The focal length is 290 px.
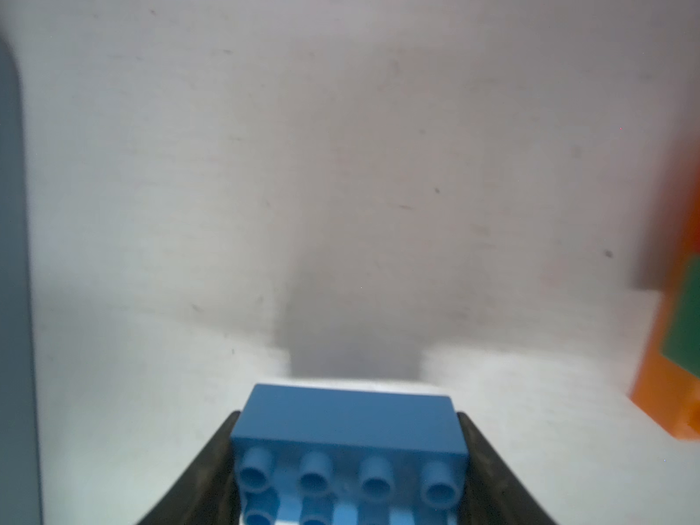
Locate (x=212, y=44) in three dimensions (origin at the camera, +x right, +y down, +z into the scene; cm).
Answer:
(-4.2, -6.2, 8.9)

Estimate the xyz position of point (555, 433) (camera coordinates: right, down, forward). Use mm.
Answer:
(87, 67, 126)

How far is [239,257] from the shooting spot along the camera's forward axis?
0.354 feet

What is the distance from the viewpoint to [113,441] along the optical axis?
13.2cm

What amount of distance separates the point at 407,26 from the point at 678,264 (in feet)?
0.39

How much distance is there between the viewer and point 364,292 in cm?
11.1

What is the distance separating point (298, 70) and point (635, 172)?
11.3 cm

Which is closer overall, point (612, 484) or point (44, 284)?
point (44, 284)

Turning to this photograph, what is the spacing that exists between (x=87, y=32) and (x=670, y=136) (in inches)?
7.24

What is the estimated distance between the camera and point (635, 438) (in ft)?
0.41

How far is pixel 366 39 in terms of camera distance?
0.09 metres

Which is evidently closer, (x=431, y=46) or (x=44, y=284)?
(x=431, y=46)

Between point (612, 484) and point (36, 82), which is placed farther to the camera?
point (612, 484)

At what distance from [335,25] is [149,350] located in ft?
0.42

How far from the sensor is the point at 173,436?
131 mm

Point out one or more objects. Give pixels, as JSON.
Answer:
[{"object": "light blue lego brick", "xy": [348, 418]}]

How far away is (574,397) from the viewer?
0.398ft

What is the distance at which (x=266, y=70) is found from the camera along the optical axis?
0.09 meters
